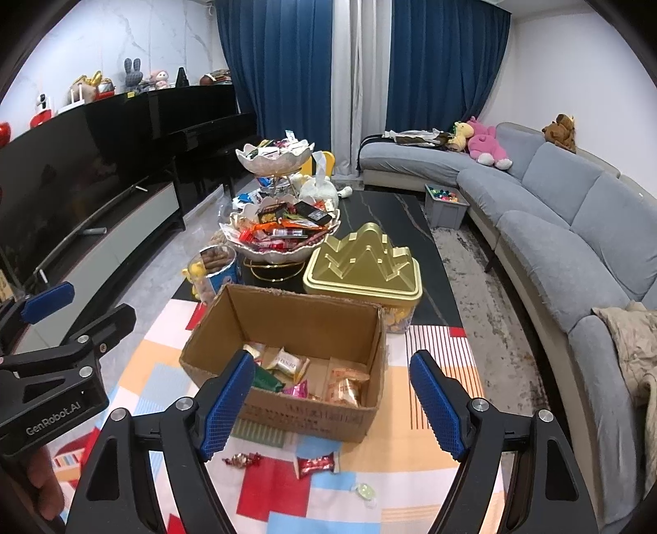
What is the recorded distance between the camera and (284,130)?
2.21 m

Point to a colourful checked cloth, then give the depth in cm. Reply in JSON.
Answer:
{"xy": [287, 488], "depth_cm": 26.2}

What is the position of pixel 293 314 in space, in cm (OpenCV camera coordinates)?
(-5.6, 4.5, 36.4)

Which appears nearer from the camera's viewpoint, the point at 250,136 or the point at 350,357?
the point at 350,357

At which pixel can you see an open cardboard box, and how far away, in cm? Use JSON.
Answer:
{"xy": [311, 415], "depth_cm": 24.7}

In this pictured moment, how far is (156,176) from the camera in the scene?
141.8 centimetres

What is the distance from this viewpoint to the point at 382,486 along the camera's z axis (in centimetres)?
26.4

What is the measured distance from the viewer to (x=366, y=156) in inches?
67.35

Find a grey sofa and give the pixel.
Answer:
(566, 229)

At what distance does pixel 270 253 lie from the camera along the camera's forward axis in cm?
49.2

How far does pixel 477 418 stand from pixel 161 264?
1.70m

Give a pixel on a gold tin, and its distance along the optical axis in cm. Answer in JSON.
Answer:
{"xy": [363, 267], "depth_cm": 41.0}

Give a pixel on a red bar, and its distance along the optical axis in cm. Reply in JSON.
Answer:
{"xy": [315, 464], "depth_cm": 27.9}

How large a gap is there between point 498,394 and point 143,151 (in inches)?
96.45

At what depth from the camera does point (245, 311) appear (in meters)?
0.38

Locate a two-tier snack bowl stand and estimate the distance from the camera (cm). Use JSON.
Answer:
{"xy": [283, 229], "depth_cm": 53.3}

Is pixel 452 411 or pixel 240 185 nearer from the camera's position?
pixel 452 411

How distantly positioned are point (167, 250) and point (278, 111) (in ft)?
5.70

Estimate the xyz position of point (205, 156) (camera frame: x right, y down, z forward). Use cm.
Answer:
(-101.7, -101.3, 166.0)

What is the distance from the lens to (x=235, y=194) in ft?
6.60

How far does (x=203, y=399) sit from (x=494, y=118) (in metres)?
3.14

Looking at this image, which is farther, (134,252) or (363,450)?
(134,252)

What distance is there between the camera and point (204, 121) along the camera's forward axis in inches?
69.25
